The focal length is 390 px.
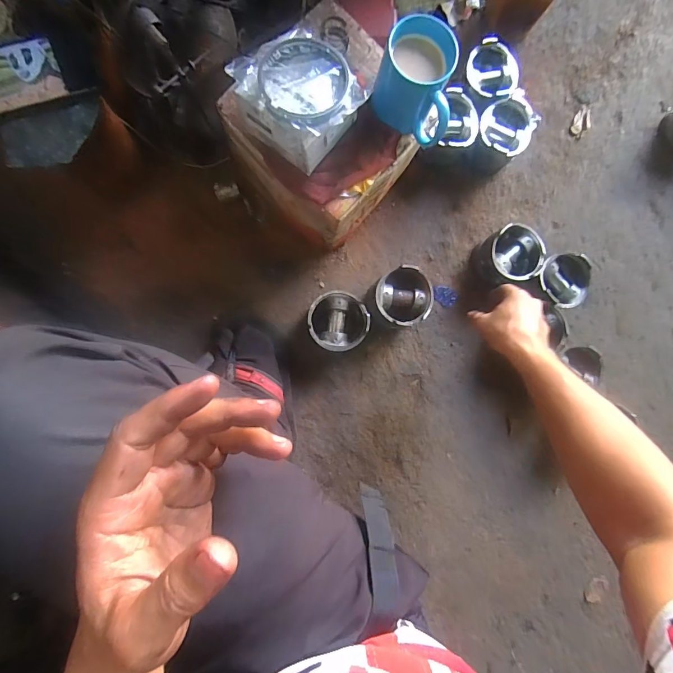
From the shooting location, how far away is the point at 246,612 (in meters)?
0.248

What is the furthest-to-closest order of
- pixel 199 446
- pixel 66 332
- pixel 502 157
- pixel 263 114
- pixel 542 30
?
pixel 542 30 → pixel 502 157 → pixel 263 114 → pixel 66 332 → pixel 199 446

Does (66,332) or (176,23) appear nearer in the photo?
(66,332)

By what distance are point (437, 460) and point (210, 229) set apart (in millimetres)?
566

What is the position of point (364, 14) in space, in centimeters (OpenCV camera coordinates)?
(4.4, -50.9, 60.9)

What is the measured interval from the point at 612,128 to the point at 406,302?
0.577m

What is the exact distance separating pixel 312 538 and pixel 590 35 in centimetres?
102.8

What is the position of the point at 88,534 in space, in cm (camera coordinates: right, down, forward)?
(-10.9, 8.7, 16.9)

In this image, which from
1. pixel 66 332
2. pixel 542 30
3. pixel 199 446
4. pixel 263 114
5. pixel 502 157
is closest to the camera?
pixel 199 446

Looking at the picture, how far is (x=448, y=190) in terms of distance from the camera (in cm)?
69.5

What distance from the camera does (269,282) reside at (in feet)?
2.173

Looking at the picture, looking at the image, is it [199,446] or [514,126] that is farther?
[514,126]

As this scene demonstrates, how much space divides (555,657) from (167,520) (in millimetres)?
843

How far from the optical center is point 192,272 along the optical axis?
2.130 feet

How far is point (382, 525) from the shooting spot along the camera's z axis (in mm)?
356

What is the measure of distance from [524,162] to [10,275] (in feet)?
2.918

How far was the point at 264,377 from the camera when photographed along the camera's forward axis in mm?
600

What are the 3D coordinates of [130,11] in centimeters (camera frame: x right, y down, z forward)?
(-18.6, -29.3, 34.8)

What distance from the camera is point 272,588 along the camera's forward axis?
0.846ft

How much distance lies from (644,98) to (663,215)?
0.244m

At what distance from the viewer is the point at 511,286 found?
0.550 meters

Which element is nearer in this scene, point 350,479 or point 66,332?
point 66,332

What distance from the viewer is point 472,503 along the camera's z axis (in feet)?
2.284
